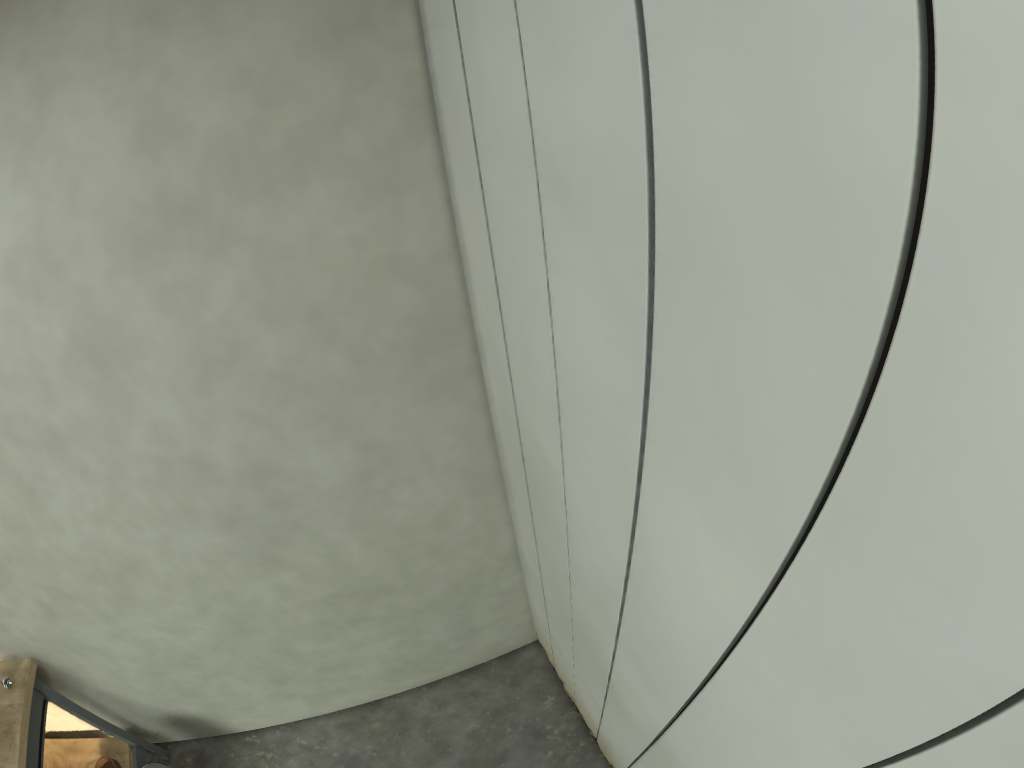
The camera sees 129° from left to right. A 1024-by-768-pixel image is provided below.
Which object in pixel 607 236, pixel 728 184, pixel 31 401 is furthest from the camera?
pixel 31 401

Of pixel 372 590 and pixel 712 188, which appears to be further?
pixel 372 590

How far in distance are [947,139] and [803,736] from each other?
43.1cm

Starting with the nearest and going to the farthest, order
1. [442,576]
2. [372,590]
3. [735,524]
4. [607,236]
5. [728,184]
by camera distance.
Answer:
1. [728,184]
2. [735,524]
3. [607,236]
4. [372,590]
5. [442,576]

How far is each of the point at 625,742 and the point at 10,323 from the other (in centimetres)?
161.5

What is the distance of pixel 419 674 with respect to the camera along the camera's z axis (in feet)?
5.014

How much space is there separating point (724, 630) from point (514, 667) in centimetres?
160.8

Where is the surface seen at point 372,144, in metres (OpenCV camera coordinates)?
(-0.221, -0.380, 0.630)

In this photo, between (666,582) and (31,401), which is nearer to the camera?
(666,582)

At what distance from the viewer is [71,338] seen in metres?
0.535

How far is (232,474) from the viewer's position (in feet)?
2.651

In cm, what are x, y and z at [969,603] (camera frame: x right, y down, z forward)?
(21.7, 10.4, 11.8)

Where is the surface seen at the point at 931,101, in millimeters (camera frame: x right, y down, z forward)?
(161, -108, 96)

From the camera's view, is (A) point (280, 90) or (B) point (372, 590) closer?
(A) point (280, 90)

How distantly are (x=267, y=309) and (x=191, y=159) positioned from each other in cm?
28.9

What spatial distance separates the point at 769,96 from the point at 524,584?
1512mm

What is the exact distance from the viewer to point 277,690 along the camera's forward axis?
126.3 centimetres

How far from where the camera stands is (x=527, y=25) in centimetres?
31.2

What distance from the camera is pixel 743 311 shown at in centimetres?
23.5

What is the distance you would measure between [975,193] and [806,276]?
98 millimetres

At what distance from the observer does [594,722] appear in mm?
1173

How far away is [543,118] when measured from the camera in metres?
0.358

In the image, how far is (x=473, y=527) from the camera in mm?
1175
